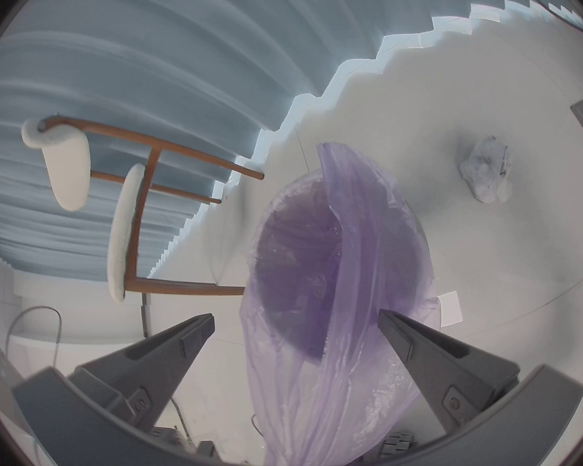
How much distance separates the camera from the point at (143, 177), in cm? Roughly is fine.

40 cm

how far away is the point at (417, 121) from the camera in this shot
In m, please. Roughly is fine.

0.32 m

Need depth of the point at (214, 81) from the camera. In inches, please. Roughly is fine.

15 in

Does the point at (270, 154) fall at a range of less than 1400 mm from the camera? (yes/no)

yes

